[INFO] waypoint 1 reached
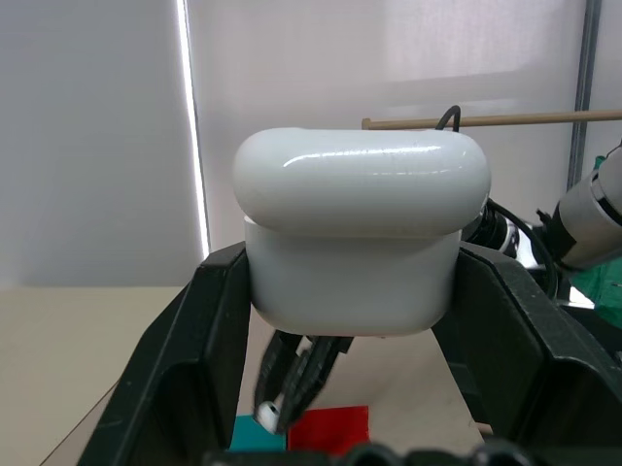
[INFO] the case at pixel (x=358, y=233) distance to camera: 3.1in
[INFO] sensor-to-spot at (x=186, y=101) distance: 35.6in
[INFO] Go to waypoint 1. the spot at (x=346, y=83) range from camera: 36.5in
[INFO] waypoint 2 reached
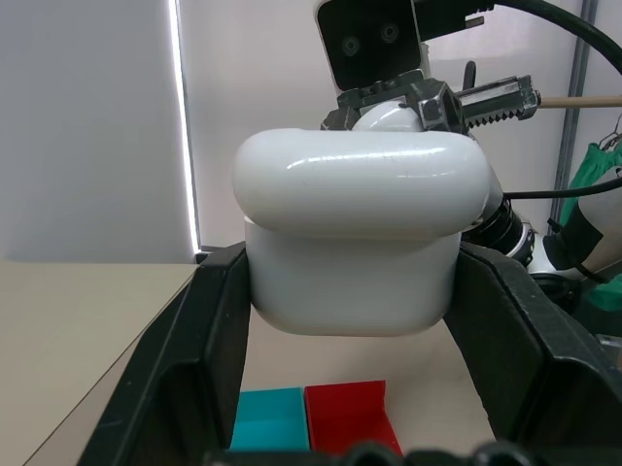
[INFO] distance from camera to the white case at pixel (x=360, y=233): 3.1in
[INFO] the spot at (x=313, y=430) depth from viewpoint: 12.3in
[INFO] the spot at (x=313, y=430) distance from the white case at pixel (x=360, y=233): 11.2in
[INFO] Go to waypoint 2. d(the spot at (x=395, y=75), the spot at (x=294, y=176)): 5.1in
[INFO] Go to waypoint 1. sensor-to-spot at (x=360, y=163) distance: 2.9in
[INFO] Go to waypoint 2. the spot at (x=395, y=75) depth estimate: 7.0in
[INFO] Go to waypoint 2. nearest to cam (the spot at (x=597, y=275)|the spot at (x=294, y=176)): the spot at (x=294, y=176)
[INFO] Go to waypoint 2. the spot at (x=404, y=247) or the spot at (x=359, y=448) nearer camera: the spot at (x=359, y=448)
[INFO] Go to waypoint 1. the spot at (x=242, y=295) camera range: 3.5in
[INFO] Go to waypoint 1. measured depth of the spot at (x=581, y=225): 12.2in
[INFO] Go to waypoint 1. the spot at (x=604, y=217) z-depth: 11.4in
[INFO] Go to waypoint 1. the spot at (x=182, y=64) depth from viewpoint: 34.9in
